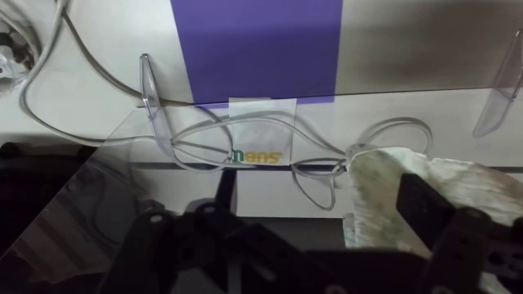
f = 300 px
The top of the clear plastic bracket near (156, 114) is 1.7 inches above the table.
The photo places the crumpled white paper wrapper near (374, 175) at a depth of 10.6 inches.
